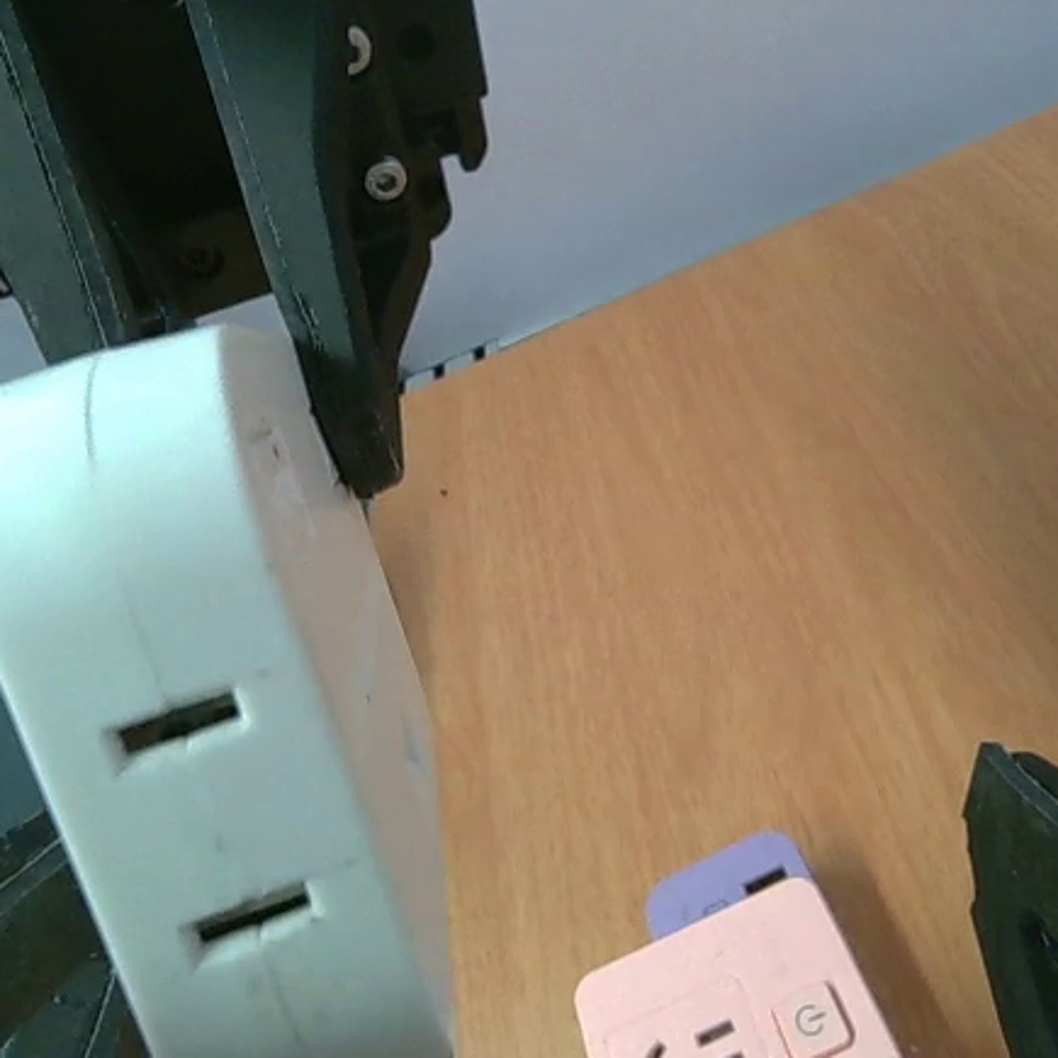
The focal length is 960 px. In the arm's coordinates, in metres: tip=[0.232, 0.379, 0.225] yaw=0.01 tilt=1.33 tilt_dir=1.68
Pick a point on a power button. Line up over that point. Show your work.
Power button: at (813, 1022)
Going straight down, the gripper lands at: (582, 806)
Error right in the picture ≈ 0.001 m
Error up in the picture ≈ 0.020 m (as if seen from straight overhead; perspective puts the point's pixel below the landing spot)
Picture right, in the arm's axes = (cos(yaw), sin(yaw)) = (cos(0.01), sin(0.01)) = (1.000, 0.010)
Picture up, in the arm's axes = (-sin(yaw), cos(yaw)) = (-0.010, 1.000)
Move = error right × picture right + error up × picture up = 0.001 × (1.000, 0.010) + 0.020 × (-0.010, 1.000) = (0.001, 0.020) m
Goal = tip + move = (0.232, 0.379) + (0.001, 0.020) = (0.233, 0.399) m
Distance to move = √(0.001² + 0.020²) = 0.02002 m
Lined up before moving (within 0.02 m)? 0.02002 ≥ 0.02, so no
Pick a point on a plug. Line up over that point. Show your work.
Plug: at (764, 857)
Going straight down, the gripper lands at: (582, 806)
Error right in the picture ≈ -0.015 m (as if seen from straight overhead; perspective puts the point's pixel right of the landing spot)
Error up in the picture ≈ 0.086 m (as if seen from straight overhead; perspective puts the point's pixel below the landing spot)
Picture right, in the arm's axes = (cos(yaw), sin(yaw)) = (cos(0.01), sin(0.01)) = (1.000, 0.010)
Picture up, in the arm's axes = (-sin(yaw), cos(yaw)) = (-0.010, 1.000)
Move = error right × picture right + error up × picture up = -0.015 × (1.000, 0.010) + 0.086 × (-0.010, 1.000) = (-0.016, 0.086) m
Goal = tip + move = (0.232, 0.379) + (-0.016, 0.086) = (0.216, 0.465) m
Distance to move = √((-0.016)² + 0.086²) = 0.087 m
Lined up before moving (within 0.02 m)? 0.087 ≥ 0.02, so no
